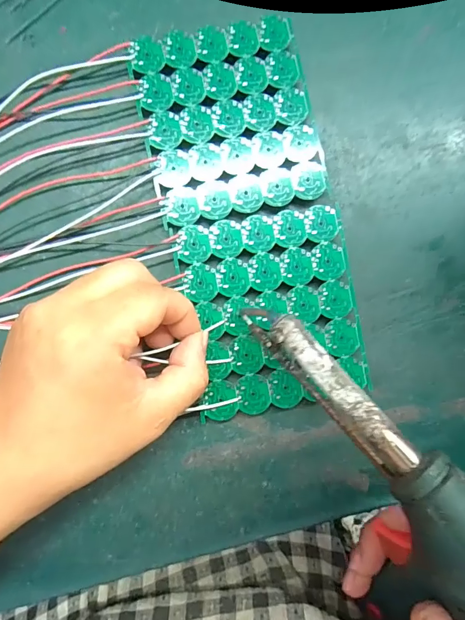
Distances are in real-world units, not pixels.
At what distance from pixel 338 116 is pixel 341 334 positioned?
128 mm

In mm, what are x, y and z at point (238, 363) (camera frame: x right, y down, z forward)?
(3, 29, 211)

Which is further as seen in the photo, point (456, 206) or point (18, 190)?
point (456, 206)

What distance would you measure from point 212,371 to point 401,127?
0.602 feet

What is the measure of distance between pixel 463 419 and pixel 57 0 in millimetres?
338

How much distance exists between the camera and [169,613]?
0.694 feet

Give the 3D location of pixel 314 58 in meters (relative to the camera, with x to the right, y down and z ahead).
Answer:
(0.049, -0.149, 0.227)

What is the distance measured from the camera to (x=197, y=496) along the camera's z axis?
0.21 meters

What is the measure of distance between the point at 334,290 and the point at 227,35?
15.6 centimetres

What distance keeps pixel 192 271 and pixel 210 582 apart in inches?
7.94

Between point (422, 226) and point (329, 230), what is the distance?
0.206 ft

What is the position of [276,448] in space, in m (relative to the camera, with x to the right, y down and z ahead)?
(0.025, 0.079, 0.219)

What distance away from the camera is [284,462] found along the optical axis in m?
0.22

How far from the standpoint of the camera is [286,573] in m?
0.25

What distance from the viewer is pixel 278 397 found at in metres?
0.21

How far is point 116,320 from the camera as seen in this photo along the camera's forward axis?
152mm

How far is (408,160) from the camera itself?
232 millimetres

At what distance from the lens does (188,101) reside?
0.21 metres

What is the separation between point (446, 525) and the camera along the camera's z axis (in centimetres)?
13.9

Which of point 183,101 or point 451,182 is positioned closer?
point 183,101
